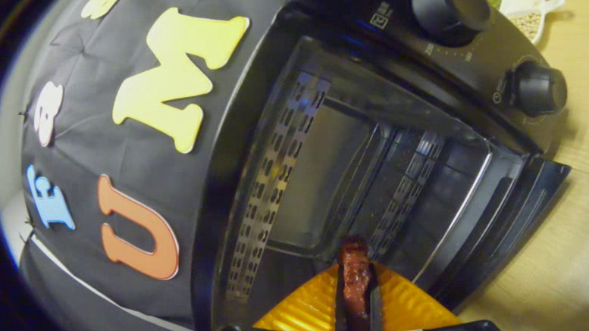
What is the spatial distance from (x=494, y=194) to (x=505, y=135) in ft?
0.150

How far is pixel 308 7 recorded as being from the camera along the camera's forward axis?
7.0cm

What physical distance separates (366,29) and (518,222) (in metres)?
0.146

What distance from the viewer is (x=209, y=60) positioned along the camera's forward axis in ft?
1.568

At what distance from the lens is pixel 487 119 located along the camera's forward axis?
9.4 cm

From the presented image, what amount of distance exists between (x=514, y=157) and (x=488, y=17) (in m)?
0.102

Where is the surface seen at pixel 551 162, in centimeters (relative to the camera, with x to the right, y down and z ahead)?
(14.9, -0.3, 8.3)

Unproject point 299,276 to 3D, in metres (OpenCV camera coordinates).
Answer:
(-0.001, 0.165, 0.288)

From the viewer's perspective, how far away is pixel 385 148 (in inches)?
10.09

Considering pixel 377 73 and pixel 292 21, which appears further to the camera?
pixel 377 73

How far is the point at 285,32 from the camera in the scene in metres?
0.078

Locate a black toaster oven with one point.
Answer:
[396,82]

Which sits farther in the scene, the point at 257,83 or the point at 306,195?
the point at 306,195

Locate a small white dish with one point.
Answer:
(529, 10)

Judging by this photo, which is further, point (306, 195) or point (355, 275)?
point (306, 195)

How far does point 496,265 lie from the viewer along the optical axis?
0.323ft

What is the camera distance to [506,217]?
103 mm

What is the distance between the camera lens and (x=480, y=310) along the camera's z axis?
108 millimetres

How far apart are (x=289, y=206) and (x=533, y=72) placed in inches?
12.65
